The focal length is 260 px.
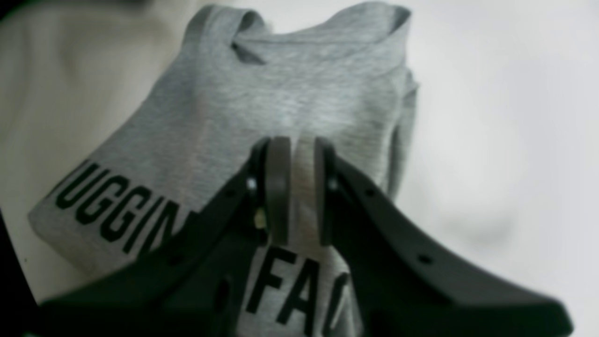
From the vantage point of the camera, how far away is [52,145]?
0.202 metres

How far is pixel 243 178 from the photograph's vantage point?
0.303 feet

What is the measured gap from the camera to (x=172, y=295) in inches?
2.03

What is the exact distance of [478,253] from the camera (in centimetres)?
16.1

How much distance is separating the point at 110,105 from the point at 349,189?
0.226m

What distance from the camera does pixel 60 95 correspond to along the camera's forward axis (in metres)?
0.211

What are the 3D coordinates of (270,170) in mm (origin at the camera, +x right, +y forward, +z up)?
(-11, 91, 0)

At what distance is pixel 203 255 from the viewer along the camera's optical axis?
6.1cm

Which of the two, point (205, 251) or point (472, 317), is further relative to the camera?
point (205, 251)

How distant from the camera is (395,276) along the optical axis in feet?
0.199

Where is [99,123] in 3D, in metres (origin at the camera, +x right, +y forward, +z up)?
(-0.165, 0.210, 0.038)

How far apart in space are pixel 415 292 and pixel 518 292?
0.018 meters

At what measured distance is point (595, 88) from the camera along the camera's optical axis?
0.587ft

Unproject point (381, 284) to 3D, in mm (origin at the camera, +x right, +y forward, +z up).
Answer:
(21, 67, -30)

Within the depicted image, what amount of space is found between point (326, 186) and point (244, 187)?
2.9 cm

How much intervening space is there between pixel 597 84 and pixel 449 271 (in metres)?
0.236

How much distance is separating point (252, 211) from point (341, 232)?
3.3 centimetres

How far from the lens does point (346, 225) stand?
8.7cm
